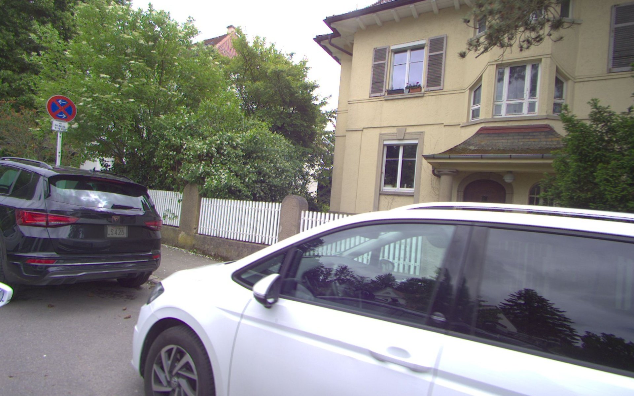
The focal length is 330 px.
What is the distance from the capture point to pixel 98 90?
7.61 m

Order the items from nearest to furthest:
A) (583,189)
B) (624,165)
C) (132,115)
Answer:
(624,165), (583,189), (132,115)

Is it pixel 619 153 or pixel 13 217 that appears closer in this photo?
pixel 13 217

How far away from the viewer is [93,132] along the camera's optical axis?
7.95 meters

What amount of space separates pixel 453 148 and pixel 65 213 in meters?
9.11

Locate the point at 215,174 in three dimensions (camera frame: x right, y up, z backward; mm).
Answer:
(-2390, 736, -7576)

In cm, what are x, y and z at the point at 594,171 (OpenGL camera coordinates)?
(413, 51, -487)

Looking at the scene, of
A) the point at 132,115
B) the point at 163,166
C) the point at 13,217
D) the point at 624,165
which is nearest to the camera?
the point at 13,217

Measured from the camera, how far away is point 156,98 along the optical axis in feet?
27.7

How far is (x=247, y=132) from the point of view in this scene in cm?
800

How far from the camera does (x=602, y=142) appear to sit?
15.7ft

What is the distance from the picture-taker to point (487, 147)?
9.05 m

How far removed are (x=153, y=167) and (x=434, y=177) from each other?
28.7 feet

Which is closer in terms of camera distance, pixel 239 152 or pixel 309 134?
pixel 239 152

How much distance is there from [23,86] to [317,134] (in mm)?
18287

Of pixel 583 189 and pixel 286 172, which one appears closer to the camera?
pixel 583 189

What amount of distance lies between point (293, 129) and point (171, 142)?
16.2 feet

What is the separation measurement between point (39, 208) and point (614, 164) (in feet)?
23.5

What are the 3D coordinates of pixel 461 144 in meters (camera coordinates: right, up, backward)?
(4.19, 1.76, -9.55)

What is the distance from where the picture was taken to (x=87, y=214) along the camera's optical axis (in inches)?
146

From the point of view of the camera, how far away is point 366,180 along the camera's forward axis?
39.4 feet

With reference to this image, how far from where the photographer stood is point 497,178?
9.43 m

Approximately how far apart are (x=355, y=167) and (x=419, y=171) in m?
2.40
